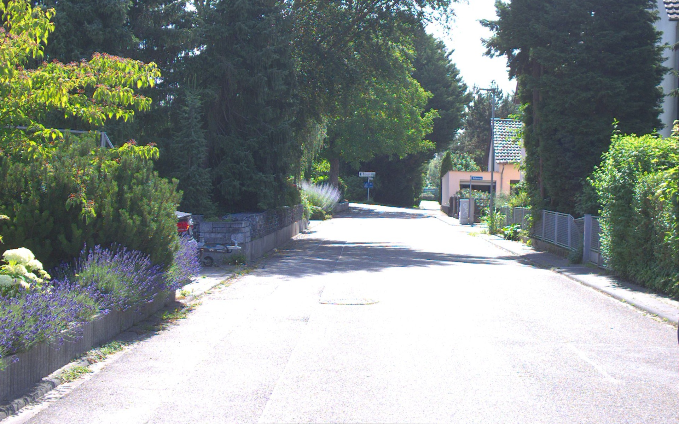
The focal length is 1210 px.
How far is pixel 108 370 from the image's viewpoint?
9.57m

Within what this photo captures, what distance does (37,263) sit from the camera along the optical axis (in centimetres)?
1030

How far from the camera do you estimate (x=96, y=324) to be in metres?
10.2

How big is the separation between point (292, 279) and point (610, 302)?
4952 mm

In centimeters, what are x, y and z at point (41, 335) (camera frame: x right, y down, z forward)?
(-204, 88, 835)

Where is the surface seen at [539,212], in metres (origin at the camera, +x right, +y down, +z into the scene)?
(5.57, 0.12, 33.38)

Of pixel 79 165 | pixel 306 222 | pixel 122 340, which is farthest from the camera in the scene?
pixel 306 222

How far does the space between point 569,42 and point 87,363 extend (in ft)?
75.8

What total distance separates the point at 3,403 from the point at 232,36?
2090cm

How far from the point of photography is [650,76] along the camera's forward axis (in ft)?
103

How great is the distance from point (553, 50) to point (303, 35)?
261 inches

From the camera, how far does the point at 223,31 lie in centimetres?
2783

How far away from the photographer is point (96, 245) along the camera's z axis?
12070 millimetres

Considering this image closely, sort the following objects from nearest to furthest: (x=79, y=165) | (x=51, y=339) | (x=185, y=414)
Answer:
(x=185, y=414) < (x=51, y=339) < (x=79, y=165)

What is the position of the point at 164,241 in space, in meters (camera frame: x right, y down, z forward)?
(-1.81, 0.35, 12.72)

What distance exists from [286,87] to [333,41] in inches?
243

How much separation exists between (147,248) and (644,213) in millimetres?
10772

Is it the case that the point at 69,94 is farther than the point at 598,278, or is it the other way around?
the point at 598,278

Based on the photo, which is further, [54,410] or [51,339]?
[51,339]

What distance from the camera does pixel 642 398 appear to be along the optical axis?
8.96 metres

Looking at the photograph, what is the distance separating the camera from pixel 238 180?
27172mm

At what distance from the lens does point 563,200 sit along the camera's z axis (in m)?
33.3

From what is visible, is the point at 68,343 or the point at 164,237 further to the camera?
the point at 164,237
